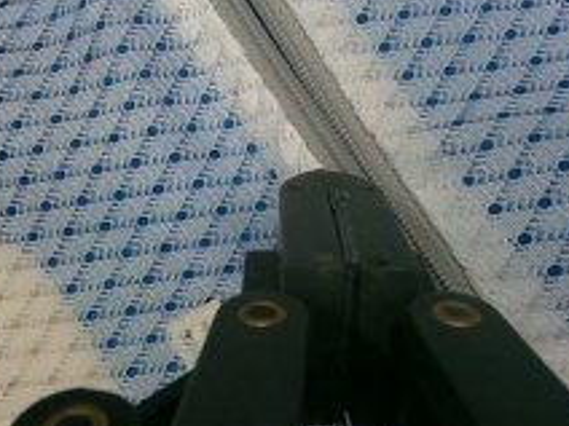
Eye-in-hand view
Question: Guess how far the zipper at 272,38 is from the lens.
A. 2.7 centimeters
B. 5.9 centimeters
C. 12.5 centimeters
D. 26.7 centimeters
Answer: C

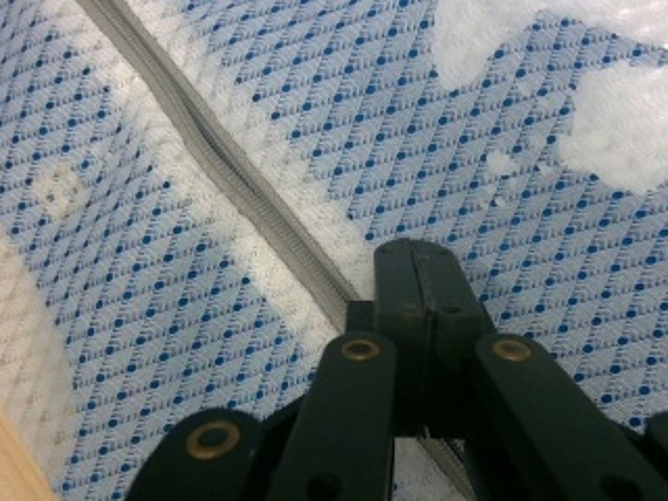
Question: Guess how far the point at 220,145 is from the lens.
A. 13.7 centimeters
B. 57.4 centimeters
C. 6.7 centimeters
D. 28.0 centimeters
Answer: A

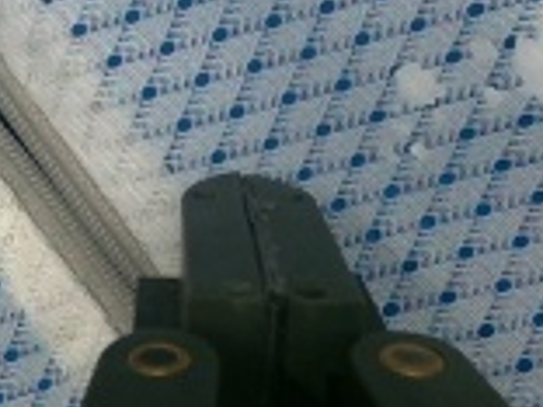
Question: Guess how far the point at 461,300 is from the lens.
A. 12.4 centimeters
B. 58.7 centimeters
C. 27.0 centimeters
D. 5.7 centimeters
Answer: A

